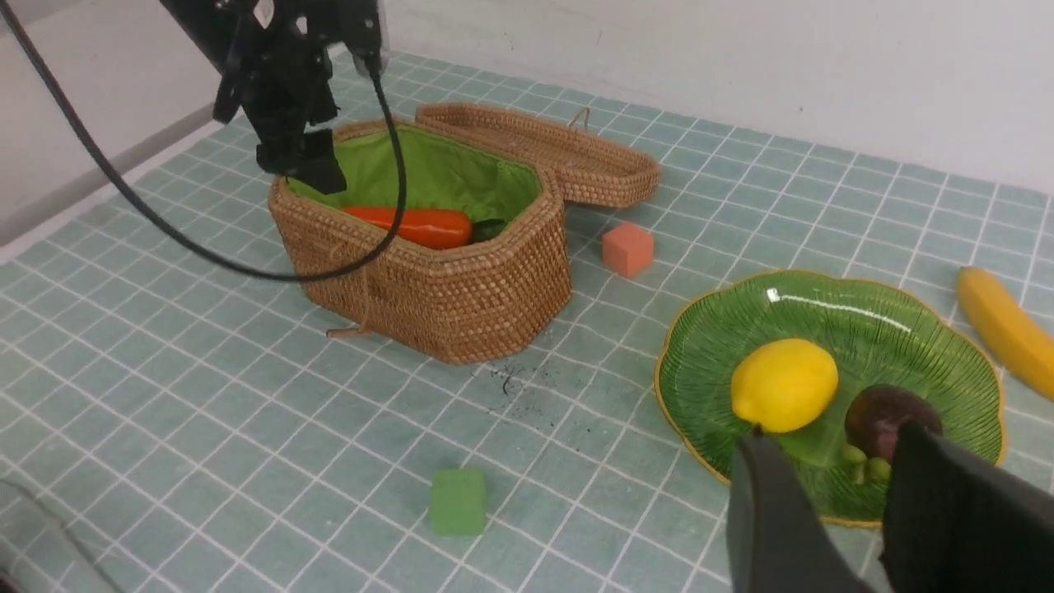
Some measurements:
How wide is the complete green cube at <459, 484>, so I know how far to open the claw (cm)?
3.9
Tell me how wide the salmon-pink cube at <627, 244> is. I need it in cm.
5.0
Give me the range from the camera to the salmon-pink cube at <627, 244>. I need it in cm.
72.2
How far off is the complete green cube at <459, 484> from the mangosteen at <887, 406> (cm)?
30.8
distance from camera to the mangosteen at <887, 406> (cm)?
52.6
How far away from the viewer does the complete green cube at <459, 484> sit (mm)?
539
